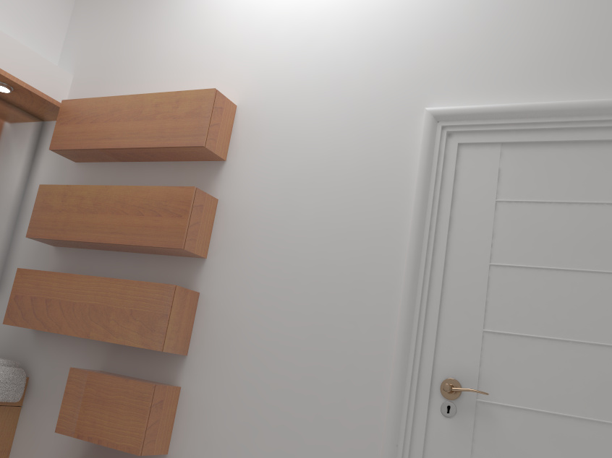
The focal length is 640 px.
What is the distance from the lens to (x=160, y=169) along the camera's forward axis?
2.76 meters

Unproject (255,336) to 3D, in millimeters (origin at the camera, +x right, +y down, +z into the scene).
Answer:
(-183, 393, 2329)

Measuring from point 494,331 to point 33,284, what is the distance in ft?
6.10

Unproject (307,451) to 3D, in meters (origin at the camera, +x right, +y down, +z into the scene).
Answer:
(0.01, 0.74, 2.13)

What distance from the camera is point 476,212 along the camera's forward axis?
2.09 metres

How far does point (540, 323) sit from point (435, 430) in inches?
17.7

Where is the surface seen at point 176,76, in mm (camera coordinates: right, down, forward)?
(-584, -684, 2864)

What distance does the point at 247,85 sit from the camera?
2.67 m

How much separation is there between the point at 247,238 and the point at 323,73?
0.72 m

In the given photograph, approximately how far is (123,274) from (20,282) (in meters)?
0.45

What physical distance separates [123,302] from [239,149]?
0.75 metres

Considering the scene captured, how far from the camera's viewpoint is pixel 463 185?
2138 mm

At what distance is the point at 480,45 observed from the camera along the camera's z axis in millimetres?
2251

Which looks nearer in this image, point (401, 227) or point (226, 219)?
point (401, 227)

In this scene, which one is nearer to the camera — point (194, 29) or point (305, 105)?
point (305, 105)

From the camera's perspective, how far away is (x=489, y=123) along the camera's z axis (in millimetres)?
2123

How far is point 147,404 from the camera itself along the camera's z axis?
7.40 feet

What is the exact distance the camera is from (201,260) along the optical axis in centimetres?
253

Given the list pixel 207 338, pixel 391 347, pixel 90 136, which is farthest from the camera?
pixel 90 136

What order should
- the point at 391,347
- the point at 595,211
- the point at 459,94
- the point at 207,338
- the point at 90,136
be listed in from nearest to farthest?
the point at 595,211 < the point at 391,347 < the point at 459,94 < the point at 207,338 < the point at 90,136

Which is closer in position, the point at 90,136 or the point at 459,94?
the point at 459,94

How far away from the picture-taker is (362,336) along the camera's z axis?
2.15 m

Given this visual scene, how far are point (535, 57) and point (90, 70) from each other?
2086 mm
